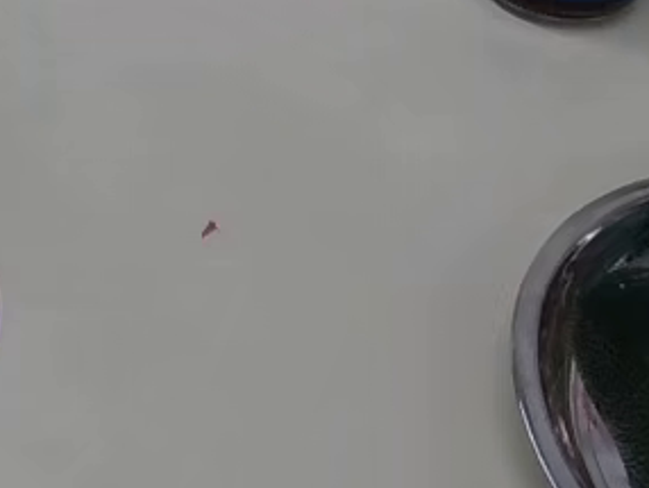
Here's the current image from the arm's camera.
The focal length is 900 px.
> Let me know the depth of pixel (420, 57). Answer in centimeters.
30.5 cm
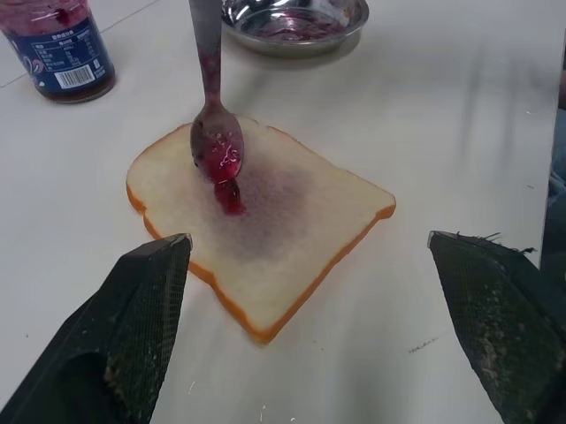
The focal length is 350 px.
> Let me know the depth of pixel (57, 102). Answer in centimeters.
25.8 cm
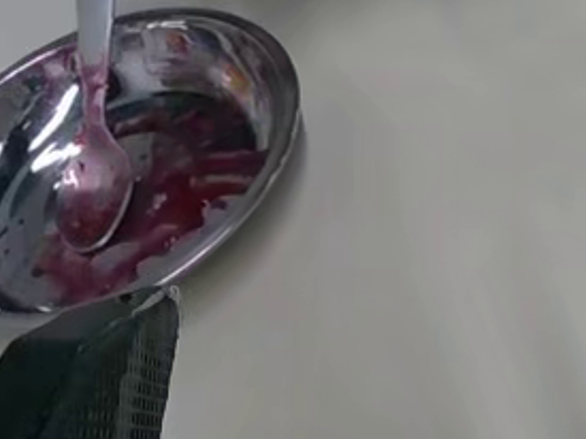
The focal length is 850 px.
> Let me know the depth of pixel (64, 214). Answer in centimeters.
30.2 cm
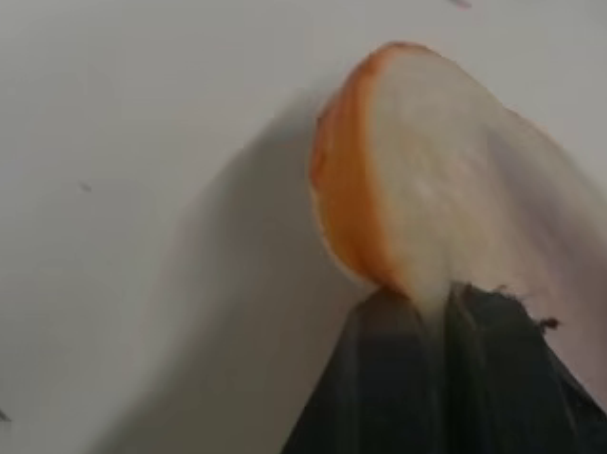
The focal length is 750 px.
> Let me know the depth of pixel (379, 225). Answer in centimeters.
9.7 cm
